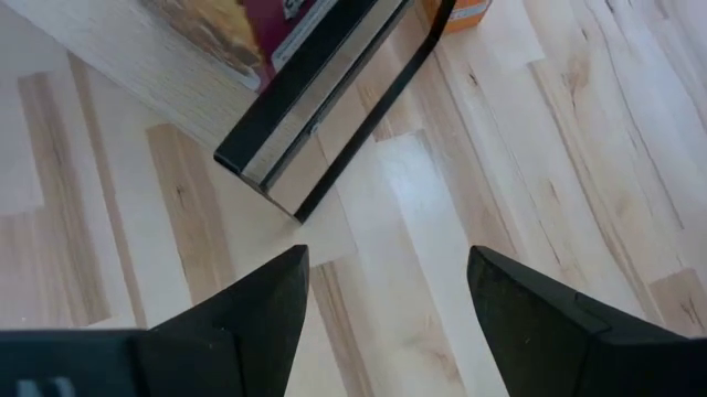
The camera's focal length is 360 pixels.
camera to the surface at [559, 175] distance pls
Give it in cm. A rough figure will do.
31 cm

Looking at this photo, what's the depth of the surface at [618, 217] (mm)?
306 mm

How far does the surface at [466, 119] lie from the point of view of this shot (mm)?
314 mm

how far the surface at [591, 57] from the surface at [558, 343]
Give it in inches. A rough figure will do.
14 in

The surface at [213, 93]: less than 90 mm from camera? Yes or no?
no

